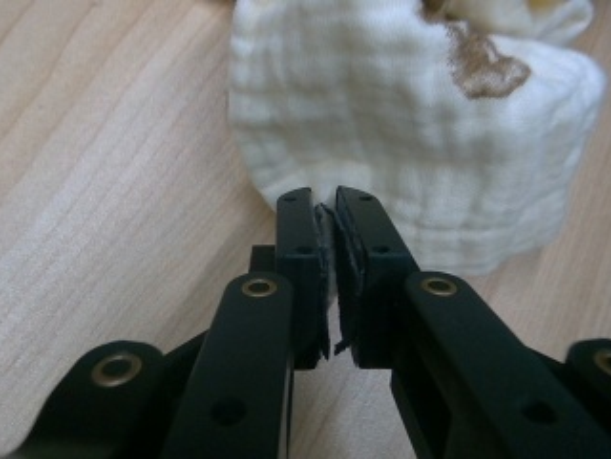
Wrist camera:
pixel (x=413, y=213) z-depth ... 101 mm
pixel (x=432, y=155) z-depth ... 95 mm
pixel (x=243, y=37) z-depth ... 99 mm
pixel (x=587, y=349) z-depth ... 62 mm
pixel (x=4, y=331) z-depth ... 95 mm
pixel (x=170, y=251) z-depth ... 108 mm
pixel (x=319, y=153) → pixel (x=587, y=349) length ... 66 mm
